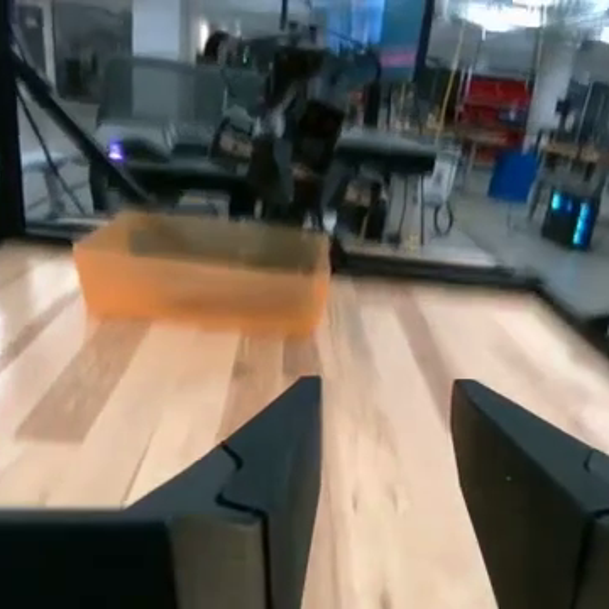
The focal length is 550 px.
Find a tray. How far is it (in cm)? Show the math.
Pixel: (203, 269)
Endpoints: (74, 258), (328, 285)
Size in the image = sqrt((328 - 74)**2 + (285 - 258)**2) = 255 px
Actual size ~ 24.7 cm
Distance = focal length * actual size / size in the image = 550 * 24.7 / 255 = 53.3 cm
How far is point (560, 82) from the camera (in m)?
4.846
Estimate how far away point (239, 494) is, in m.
0.062
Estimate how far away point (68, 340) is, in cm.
49.3
